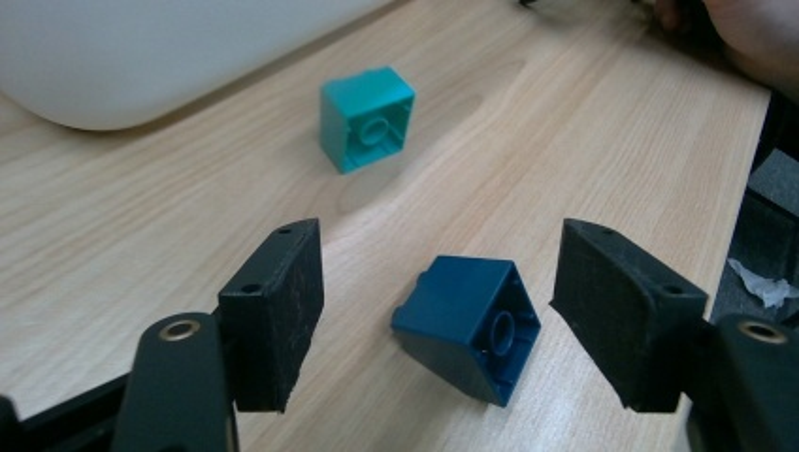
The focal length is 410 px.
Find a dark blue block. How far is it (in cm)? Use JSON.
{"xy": [464, 322], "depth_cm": 11.3}
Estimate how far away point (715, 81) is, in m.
0.26
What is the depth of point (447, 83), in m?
0.21
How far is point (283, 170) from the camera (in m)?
0.17
